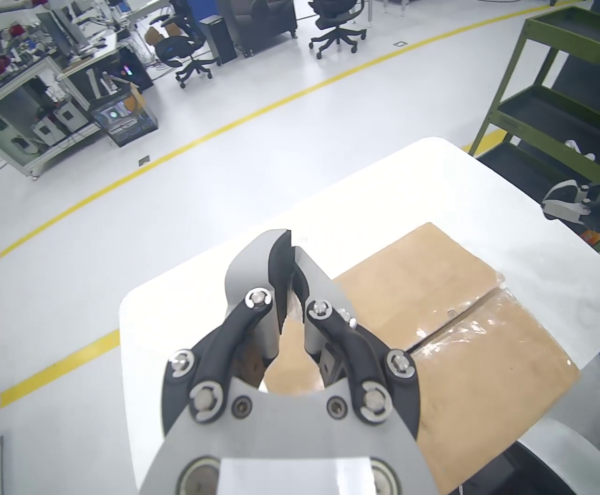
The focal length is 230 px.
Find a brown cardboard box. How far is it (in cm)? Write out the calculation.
Pixel: (490, 370)
Edges: (392, 244), (515, 440)
Apparent size = √((515 − 392)² + (440 − 244)²) = 231 px
Physical size ≈ 24.5 cm
Depth = focal length × physical size ÷ apparent size = 230 × 24.5 ÷ 231 = 24.4 cm
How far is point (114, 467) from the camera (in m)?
0.907
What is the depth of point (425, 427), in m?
0.213
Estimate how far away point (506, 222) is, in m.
0.467
